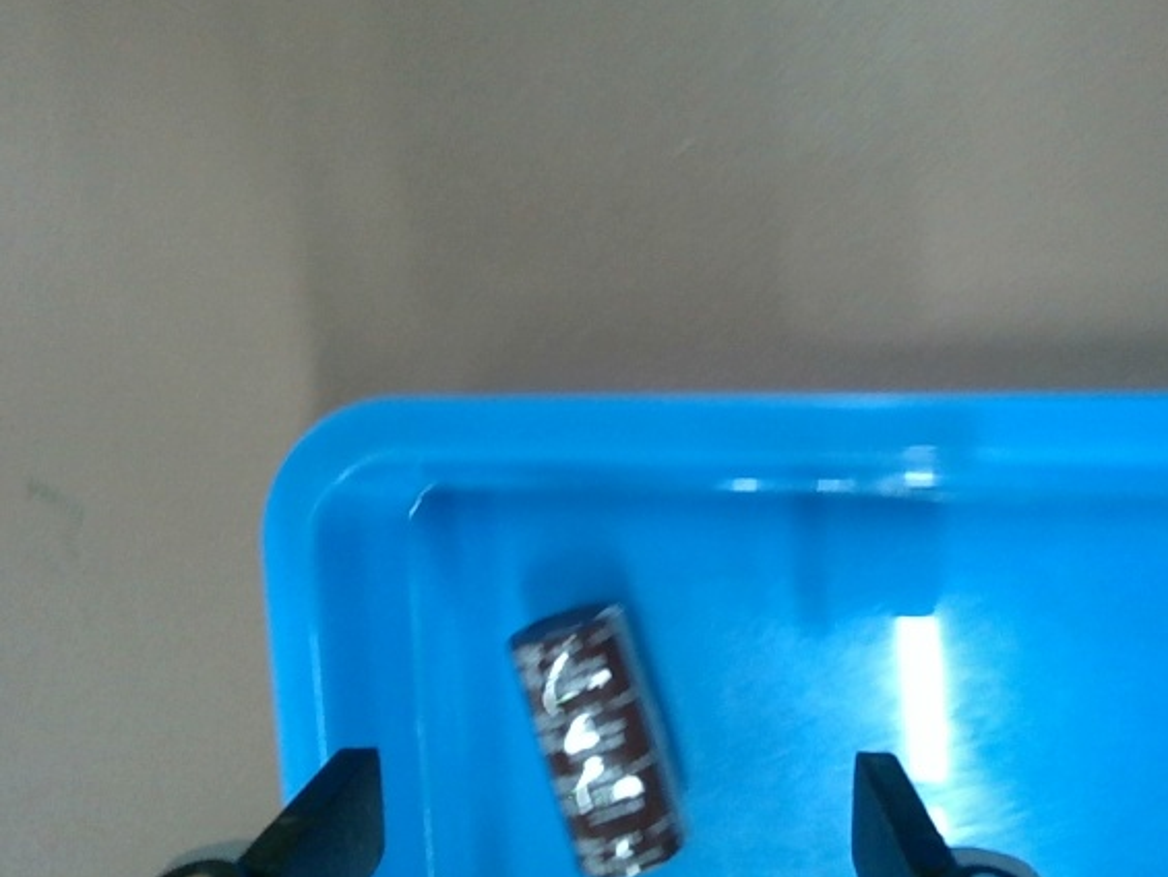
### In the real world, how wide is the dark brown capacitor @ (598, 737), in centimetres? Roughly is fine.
Approximately 3cm.

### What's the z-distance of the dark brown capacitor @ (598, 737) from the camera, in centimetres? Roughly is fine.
Approximately 20cm.

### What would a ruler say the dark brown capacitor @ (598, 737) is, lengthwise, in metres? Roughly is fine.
Approximately 0.07m.

